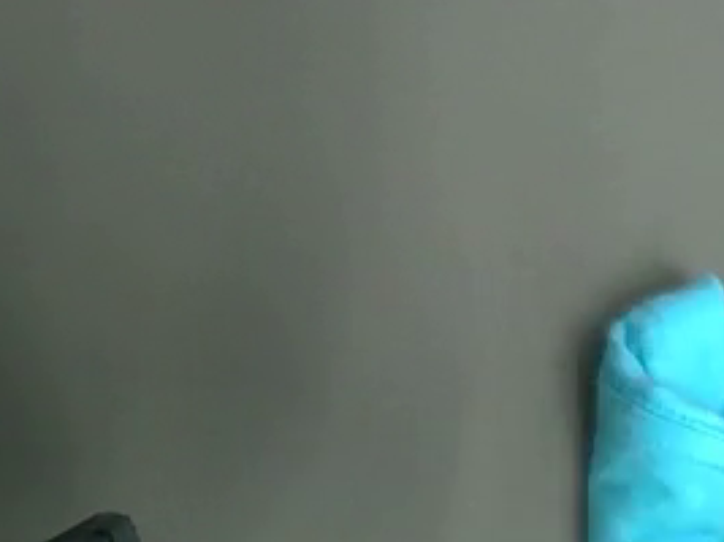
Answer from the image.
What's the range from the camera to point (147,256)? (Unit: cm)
17.5

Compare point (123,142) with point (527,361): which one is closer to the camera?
point (123,142)

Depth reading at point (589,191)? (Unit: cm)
23.2

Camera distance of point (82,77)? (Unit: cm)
17.2

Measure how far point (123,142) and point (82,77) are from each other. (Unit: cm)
1.1

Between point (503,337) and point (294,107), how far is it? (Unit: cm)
6.2

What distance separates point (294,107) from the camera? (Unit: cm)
19.3

